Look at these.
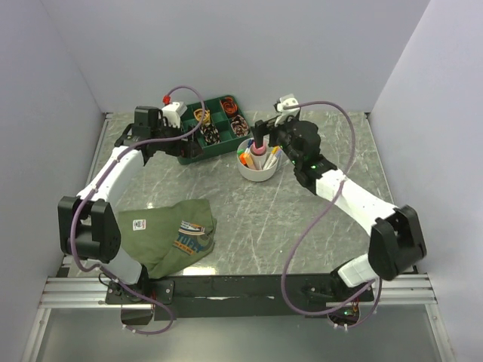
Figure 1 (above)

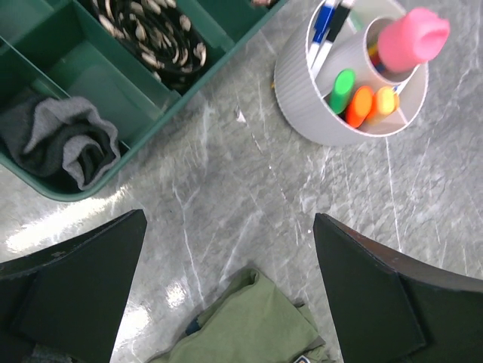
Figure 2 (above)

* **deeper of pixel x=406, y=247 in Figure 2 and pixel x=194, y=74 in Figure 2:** Pixel x=406, y=247 in Figure 2
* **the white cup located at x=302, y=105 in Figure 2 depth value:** 29.3 centimeters
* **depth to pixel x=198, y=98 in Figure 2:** 32.6 centimeters
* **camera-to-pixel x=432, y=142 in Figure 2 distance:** 44.0 centimeters
